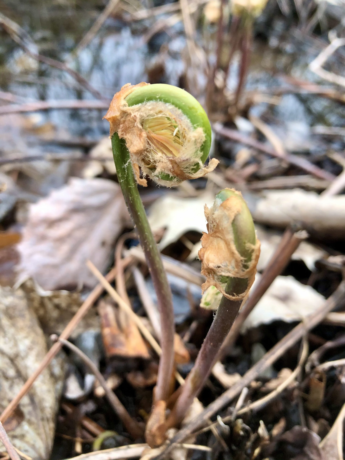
Q1. Which is nearer in depth, the spot at (138, 177) or the thin brown twig at (265, 282)?
A1. the spot at (138, 177)

Q2. Which is nearer in depth, the papery brown husk at (141, 144) or the spot at (15, 393)?
A2. the papery brown husk at (141, 144)

Q3. Which is nearer in depth, the spot at (256, 386) or the spot at (194, 142)?
A3. the spot at (194, 142)

Q4. Depth reading at the green stalk with fuzz at (167, 161)?
A4. approximately 3.7 inches

Q5. Tell me how far it is between the thin brown twig at (265, 282) and the green stalk with fuzz at (167, 161).
A5. approximately 2.3 inches

